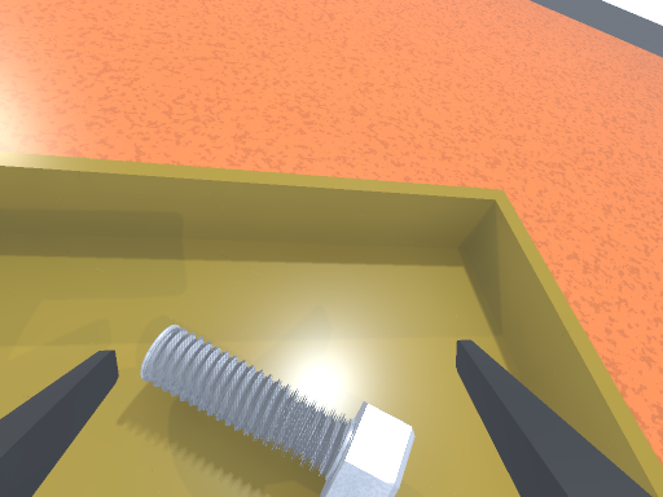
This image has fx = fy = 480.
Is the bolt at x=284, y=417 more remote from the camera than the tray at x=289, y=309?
no
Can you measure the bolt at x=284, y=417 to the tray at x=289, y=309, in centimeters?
6.0cm
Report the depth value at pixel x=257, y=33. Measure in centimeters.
35.4cm
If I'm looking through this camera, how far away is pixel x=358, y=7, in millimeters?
434mm
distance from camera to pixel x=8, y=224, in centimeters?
18.4cm
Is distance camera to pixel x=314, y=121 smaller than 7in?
no
